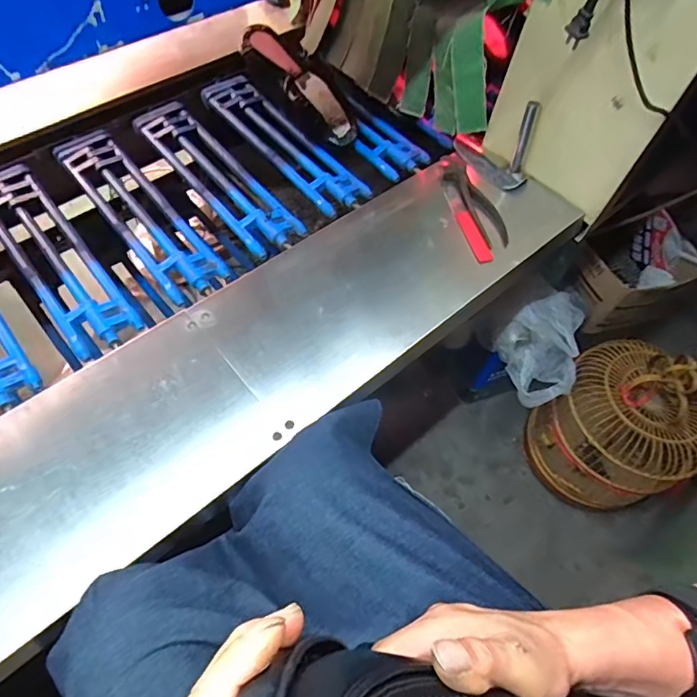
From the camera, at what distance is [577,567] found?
1277mm

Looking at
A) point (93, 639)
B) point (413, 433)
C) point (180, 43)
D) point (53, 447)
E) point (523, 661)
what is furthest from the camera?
point (413, 433)

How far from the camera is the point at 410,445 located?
1.357 meters

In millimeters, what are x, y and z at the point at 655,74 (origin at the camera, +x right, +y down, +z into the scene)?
(399, -355, 636)

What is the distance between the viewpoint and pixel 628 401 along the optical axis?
3.553 ft

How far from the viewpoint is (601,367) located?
1.146 meters

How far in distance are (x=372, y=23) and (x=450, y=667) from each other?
3.102 ft

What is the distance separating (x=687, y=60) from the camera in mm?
576

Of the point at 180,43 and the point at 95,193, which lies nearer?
the point at 95,193

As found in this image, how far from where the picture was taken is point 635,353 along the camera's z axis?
116.8 centimetres

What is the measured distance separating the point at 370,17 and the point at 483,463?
1.089m

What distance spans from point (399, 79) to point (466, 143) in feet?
0.551

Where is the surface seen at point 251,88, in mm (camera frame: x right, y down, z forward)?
(-188, -502, 946)

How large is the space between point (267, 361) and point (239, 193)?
34.5cm

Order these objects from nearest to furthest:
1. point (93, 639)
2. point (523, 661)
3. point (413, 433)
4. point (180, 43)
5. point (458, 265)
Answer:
point (523, 661)
point (93, 639)
point (458, 265)
point (180, 43)
point (413, 433)

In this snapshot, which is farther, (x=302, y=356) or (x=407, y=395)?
(x=407, y=395)

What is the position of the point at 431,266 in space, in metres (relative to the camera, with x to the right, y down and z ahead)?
(0.121, -0.119, 0.711)

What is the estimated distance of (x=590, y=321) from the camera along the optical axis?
1315 millimetres

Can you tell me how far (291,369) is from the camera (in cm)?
61.4

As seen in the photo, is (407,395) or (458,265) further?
(407,395)

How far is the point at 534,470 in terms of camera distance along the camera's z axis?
134.6 cm

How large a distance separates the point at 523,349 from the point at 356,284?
0.543 metres

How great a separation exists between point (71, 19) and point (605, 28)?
60.9cm
